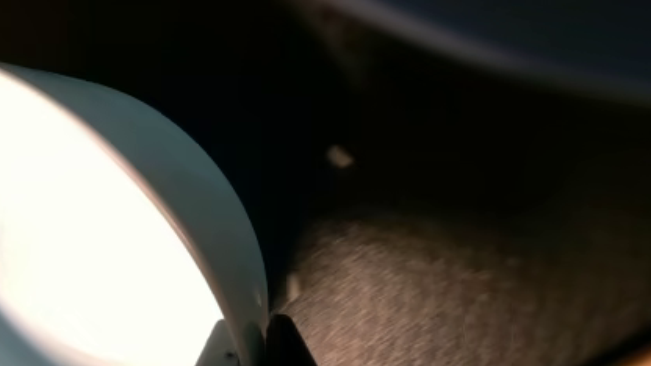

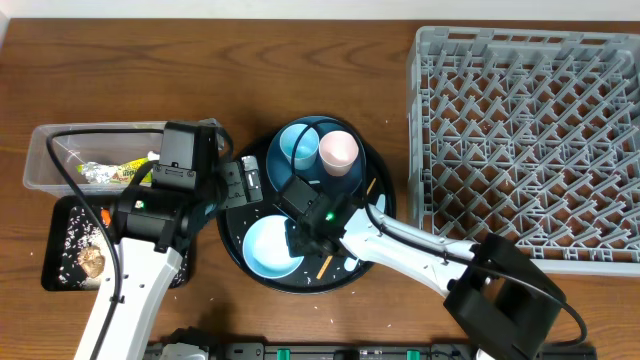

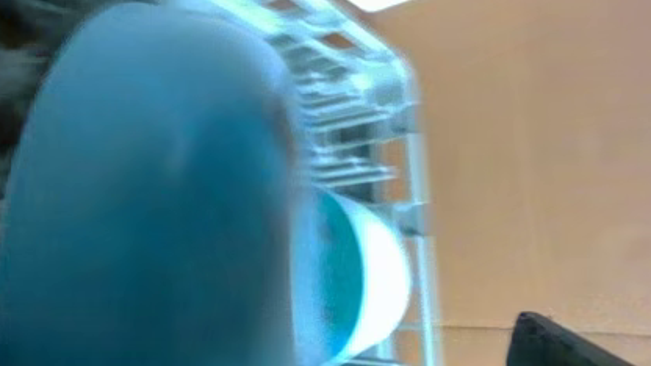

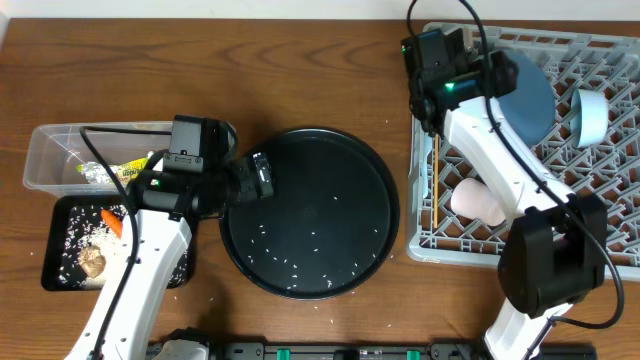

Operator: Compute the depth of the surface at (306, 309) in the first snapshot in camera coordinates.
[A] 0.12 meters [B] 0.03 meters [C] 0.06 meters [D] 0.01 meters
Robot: A
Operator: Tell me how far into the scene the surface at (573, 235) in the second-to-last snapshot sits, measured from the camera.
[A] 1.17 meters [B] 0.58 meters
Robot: B
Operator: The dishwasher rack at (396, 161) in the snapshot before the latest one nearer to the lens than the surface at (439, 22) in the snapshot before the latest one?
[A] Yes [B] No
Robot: A
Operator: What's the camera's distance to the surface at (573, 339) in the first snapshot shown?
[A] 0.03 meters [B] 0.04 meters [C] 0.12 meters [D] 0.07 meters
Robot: C
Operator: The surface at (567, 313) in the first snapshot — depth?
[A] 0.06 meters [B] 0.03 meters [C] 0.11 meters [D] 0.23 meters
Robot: C
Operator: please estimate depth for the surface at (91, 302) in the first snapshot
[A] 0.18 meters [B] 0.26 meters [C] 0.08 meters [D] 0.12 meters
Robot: D
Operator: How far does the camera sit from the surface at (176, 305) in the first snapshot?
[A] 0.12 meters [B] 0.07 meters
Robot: A
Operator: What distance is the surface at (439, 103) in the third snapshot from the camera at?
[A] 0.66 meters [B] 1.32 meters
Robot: A
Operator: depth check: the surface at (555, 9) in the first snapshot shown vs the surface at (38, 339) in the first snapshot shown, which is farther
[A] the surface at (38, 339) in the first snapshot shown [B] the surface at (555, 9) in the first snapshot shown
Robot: A
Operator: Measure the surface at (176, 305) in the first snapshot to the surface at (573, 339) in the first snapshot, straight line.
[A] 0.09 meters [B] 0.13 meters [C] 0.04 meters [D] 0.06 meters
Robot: A
